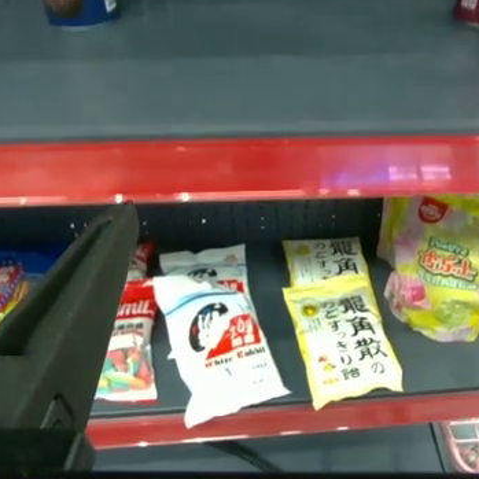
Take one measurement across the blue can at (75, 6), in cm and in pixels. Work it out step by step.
Actual size ≈ 6.4 cm
Opposite edges: (44, 6), (117, 6)
Size in the image = 117 − 44 = 73 px
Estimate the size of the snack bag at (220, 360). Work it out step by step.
Actual size ≈ 18.1 cm
Opposite edges: (194, 279), (237, 409)
Size in the image = √((237 − 194)² + (409 − 279)²) = 137 px
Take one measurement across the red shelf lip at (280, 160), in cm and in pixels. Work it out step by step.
Actual size ≈ 3.8 cm
Opposite edges: (280, 139), (281, 198)
Size in the image = √((281 − 280)² + (198 − 139)²) = 59 px
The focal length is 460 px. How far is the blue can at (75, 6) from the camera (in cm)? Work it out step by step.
Depth = focal length × actual size / size in the image = 460 × 6.4 / 73 = 40.3 cm
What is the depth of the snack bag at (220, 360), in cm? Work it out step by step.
Depth = focal length × actual size / size in the image = 460 × 18.1 / 137 = 60.8 cm
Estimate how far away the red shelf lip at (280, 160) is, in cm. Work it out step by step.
Depth = focal length × actual size / size in the image = 460 × 3.8 / 59 = 29.6 cm
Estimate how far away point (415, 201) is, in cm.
60.8
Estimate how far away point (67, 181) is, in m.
0.292
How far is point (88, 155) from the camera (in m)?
0.287
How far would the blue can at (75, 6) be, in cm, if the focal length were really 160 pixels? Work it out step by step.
Depth = focal length × actual size / size in the image = 160 × 6.4 / 73 = 14.0 cm
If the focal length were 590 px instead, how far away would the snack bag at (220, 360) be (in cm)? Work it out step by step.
Depth = focal length × actual size / size in the image = 590 × 18.1 / 137 = 77.9 cm
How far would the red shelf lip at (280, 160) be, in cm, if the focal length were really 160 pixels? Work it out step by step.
Depth = focal length × actual size / size in the image = 160 × 3.8 / 59 = 10.3 cm
